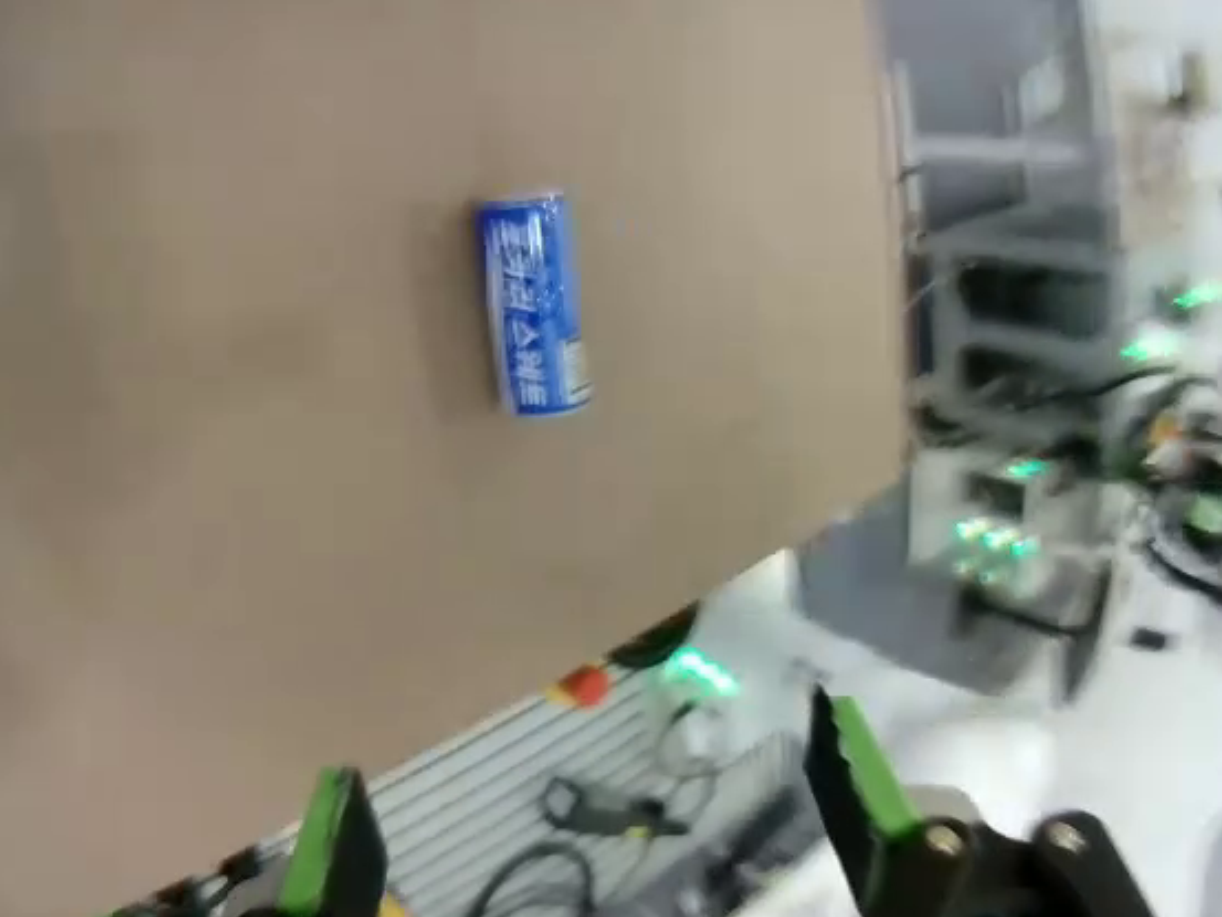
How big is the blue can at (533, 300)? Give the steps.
Physical size ≈ 12.5 cm
Edge pixels: (521, 198), (547, 413)
Size in the image = √((547 − 521)² + (413 − 198)²) = 217 px
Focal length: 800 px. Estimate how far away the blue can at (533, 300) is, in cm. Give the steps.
Depth = focal length × physical size ÷ size in the image = 800 × 12.5 ÷ 217 = 46.1 cm
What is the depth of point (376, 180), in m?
0.408
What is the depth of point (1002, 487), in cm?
234.6
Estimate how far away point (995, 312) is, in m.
2.169
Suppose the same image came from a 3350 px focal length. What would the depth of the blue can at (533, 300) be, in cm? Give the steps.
Depth = focal length × physical size ÷ size in the image = 3350 × 12.5 ÷ 217 = 193.0 cm
